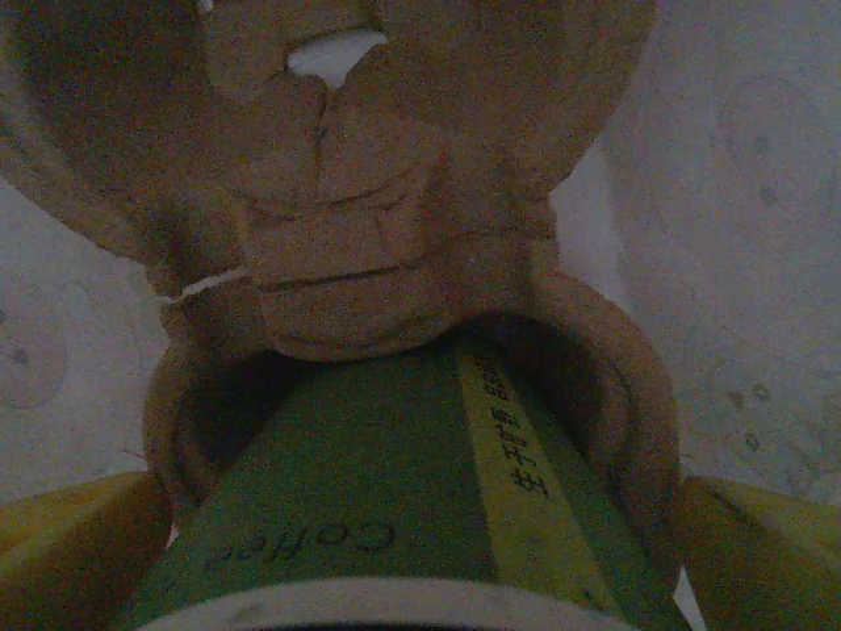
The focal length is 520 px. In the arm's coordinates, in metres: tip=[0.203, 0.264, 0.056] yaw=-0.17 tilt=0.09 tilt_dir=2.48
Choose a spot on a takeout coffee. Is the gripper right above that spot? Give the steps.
Takeout coffee: at (394, 525)
Where the gripper would land: (438, 370)
Error right in the image ≈ -0.001 m
Error up in the image ≈ 0.025 m (measured parallel to the ground, though from here the point appears below the landing spot)
Image right, in the arm's axes = (cos(yaw), sin(yaw)) = (cos(-0.17), sin(-0.17)) = (0.986, -0.169)
Image up, in the arm's axes = (-sin(yaw), cos(yaw)) = (0.169, 0.986)
Move = error right · image right + error up · image up = -0.001 · (0.986, -0.169) + 0.025 · (0.169, 0.986) = (0.003, 0.025) m
Target = tip + move = (0.203, 0.264) + (0.003, 0.025) = (0.206, 0.289) m
Length of the move = √(0.003² + 0.025²) = 0.025 m
Lined up (within 0.02 m)? 0.025 ≥ 0.02, so no
